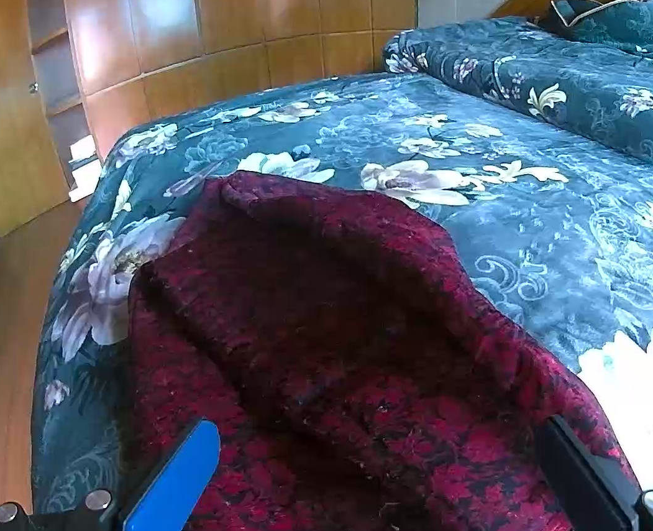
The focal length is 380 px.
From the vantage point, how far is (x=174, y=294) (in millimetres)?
326

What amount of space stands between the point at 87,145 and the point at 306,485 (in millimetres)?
2401

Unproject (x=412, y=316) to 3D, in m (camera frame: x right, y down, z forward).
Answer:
(0.053, 0.031, 0.230)

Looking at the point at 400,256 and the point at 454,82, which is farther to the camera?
the point at 454,82

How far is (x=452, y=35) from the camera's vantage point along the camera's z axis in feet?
4.342

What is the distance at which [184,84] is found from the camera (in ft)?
6.366

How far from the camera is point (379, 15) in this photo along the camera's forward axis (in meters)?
2.175

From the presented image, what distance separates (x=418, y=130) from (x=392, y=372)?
718 mm

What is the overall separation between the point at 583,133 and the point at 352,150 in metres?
0.599

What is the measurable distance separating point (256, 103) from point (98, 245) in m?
0.784

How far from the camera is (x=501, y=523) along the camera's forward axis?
0.374 ft

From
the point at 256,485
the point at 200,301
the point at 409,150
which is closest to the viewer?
the point at 256,485

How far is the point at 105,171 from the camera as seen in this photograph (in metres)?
0.829

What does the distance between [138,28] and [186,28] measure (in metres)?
0.280

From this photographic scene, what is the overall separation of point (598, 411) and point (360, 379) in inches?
4.94

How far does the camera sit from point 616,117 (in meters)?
0.652

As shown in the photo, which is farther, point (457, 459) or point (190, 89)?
point (190, 89)

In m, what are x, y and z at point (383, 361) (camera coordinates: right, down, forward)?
(0.032, 0.054, 0.208)

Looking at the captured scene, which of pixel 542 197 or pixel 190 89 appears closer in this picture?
pixel 542 197

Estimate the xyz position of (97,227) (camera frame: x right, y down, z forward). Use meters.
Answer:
(-0.399, -0.077, 0.579)

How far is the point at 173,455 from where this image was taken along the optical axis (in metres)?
0.082

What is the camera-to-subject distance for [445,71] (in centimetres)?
112.9

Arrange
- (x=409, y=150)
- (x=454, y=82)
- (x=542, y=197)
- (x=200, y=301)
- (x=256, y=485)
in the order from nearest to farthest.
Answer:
(x=256, y=485)
(x=200, y=301)
(x=542, y=197)
(x=409, y=150)
(x=454, y=82)
